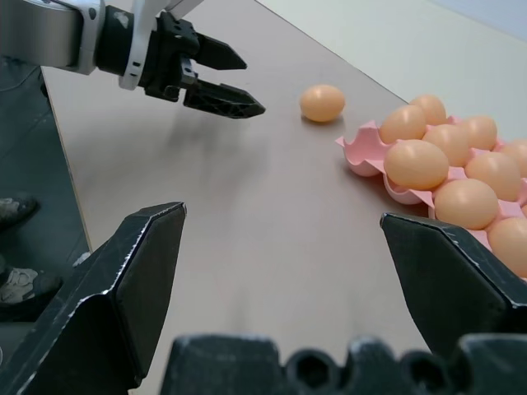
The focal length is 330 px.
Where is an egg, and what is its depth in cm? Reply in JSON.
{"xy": [322, 101], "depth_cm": 33.5}
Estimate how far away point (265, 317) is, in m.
0.20
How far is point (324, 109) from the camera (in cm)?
33.7
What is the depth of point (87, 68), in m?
0.25
